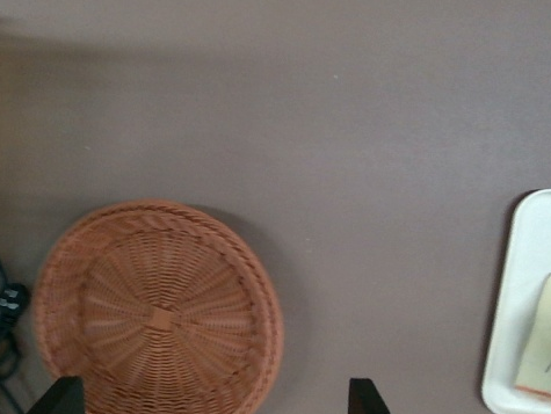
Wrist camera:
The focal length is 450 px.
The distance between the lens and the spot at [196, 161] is 53 cm.
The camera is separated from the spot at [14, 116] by 54 cm.
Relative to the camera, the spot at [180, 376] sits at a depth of 54 cm.
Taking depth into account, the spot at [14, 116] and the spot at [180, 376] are 38 cm apart.
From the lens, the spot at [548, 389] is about 47 cm away.
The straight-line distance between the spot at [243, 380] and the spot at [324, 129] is 31 cm.
